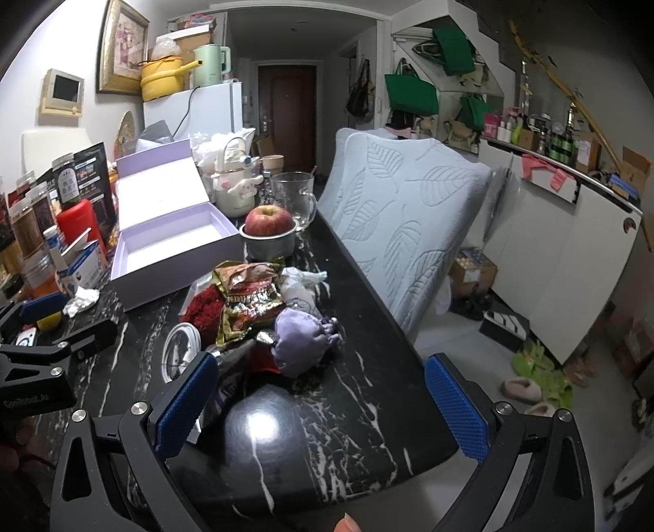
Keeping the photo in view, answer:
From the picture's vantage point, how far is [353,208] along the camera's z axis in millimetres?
613

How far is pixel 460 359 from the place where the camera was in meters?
1.098

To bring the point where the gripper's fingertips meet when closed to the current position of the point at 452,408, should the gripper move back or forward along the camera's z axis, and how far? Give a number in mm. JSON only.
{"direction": "back", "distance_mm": 51}

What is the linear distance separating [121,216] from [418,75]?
230.3 centimetres

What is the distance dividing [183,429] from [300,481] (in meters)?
0.137

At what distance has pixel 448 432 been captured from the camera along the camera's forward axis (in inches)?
7.10

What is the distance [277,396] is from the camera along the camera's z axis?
0.718 feet

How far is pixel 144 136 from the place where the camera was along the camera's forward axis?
57.3 cm

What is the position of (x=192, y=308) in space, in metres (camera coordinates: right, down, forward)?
(-0.137, 0.031, 0.240)

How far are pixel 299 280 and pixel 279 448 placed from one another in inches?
6.96

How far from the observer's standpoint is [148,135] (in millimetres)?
575

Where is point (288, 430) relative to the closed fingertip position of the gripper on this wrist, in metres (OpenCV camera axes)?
(-0.030, 0.095, 0.061)

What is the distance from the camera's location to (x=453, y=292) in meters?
1.421

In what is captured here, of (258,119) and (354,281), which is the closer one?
(354,281)

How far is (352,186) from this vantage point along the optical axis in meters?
0.617

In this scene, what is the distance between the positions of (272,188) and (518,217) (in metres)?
1.401

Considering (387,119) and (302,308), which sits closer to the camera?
(302,308)

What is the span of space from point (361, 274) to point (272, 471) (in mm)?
300

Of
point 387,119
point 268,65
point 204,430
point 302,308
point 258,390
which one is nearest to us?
point 204,430

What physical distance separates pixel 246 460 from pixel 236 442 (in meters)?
0.019

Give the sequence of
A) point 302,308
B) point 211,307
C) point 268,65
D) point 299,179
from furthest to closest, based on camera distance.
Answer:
point 268,65
point 299,179
point 302,308
point 211,307

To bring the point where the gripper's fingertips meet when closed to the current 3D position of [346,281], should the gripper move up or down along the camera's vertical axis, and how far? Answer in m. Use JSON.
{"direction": "up", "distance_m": 0.034}

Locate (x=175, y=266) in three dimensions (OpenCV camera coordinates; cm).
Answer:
(-21.6, -1.9, 32.8)

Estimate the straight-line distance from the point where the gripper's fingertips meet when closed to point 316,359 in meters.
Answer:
0.102

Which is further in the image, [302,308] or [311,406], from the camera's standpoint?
[302,308]

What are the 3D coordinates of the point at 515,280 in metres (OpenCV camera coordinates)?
(1.174, 0.007, 1.196)

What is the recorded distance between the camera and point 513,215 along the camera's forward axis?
44.63 inches
